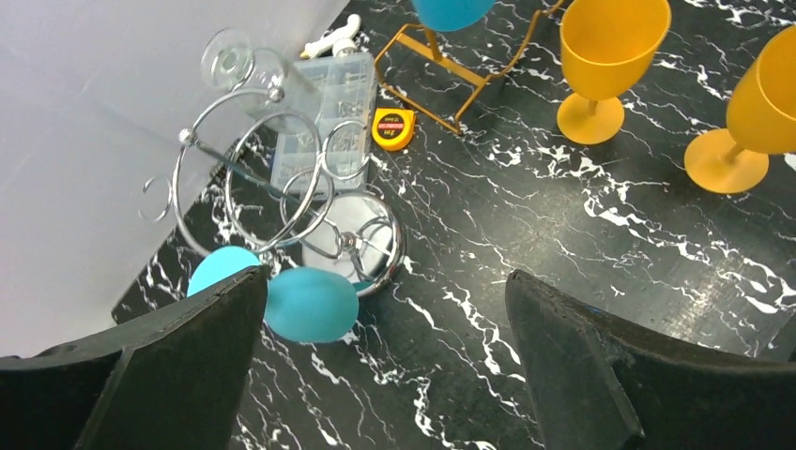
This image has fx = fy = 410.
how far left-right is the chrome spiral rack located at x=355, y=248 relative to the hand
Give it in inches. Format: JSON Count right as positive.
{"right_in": -1.7}
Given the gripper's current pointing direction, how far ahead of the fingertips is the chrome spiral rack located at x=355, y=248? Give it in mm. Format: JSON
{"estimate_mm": 241}
